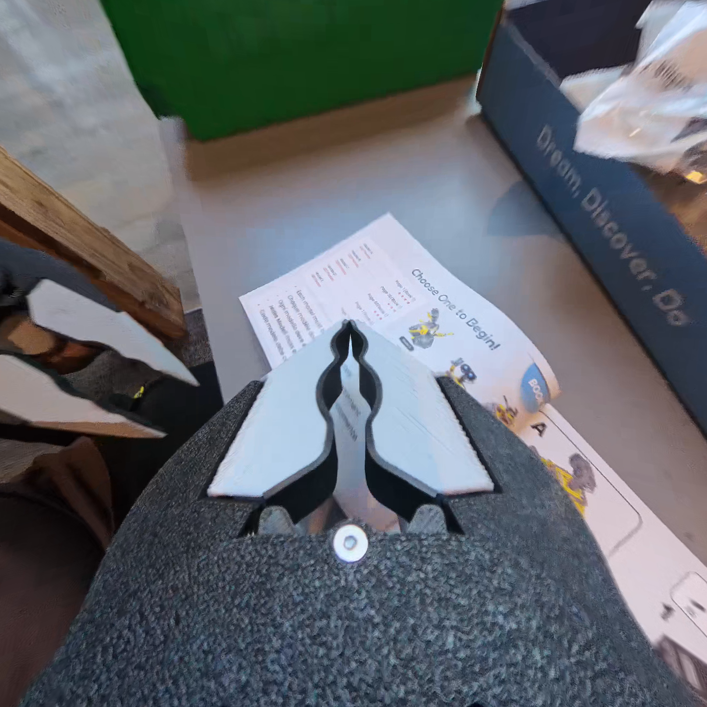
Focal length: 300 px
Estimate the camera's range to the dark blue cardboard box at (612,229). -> Roughly 0.176 m.
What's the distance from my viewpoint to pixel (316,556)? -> Roughly 0.050 m.
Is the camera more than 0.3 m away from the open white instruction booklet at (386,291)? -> Nope.
